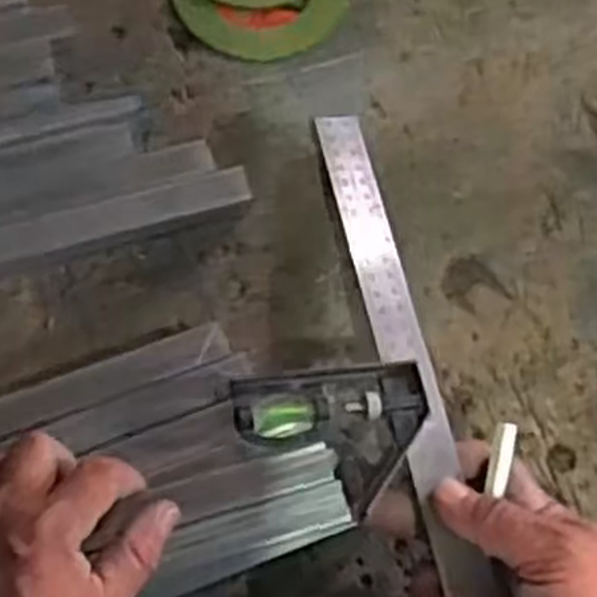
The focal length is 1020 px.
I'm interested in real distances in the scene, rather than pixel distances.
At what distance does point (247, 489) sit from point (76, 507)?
3.51 inches

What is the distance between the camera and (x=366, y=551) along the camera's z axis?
52.6 cm

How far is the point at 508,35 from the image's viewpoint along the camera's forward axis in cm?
61.0

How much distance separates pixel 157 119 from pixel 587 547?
1.066 feet

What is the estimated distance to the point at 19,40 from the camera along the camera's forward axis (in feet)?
1.854

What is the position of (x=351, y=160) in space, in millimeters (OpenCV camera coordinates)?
(29, -76, 563)

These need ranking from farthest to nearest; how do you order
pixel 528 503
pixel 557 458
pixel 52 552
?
pixel 557 458 > pixel 528 503 > pixel 52 552

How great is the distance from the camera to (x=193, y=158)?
0.556 meters

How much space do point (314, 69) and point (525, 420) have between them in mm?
233

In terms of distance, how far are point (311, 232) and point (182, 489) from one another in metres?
0.167

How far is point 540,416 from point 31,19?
35.7 centimetres

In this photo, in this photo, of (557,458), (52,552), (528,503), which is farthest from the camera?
(557,458)

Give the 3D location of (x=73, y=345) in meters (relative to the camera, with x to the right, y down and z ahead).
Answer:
(-0.122, 0.025, 0.547)

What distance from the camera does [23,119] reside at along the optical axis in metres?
0.562

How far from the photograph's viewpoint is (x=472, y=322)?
0.563 meters

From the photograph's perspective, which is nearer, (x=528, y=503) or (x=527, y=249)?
(x=528, y=503)

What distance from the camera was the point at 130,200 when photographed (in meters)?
0.555

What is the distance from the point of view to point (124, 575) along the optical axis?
453 mm

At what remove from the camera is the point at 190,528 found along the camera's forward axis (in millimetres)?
485

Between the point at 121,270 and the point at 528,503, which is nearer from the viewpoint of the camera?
the point at 528,503

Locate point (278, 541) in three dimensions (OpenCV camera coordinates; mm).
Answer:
(-10, 119, 498)

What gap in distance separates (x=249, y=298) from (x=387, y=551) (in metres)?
0.152

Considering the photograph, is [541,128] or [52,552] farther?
[541,128]
